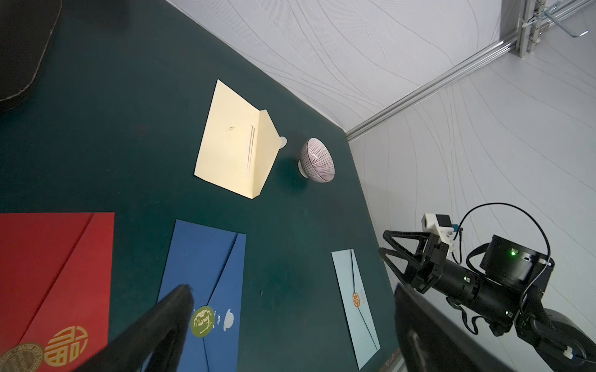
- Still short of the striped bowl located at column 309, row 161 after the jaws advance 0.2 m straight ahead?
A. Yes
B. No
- A
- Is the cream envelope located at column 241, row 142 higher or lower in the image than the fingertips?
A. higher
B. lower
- A
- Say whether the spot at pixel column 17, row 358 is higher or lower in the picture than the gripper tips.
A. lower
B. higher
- A
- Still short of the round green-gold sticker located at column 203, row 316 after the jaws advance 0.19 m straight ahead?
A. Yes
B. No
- B
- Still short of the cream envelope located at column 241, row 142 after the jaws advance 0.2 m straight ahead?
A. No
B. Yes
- B
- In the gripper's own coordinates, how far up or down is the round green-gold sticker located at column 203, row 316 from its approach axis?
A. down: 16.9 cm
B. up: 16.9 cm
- A
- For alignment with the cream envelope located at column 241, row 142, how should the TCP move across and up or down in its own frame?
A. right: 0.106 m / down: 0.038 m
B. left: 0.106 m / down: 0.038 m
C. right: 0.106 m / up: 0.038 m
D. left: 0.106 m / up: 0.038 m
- B
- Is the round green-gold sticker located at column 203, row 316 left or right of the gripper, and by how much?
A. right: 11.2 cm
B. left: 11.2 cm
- B
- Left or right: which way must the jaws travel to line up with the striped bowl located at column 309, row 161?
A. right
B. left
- A
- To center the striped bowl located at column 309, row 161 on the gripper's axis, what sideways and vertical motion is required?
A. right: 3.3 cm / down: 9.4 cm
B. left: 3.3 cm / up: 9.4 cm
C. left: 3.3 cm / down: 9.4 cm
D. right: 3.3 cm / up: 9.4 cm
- A
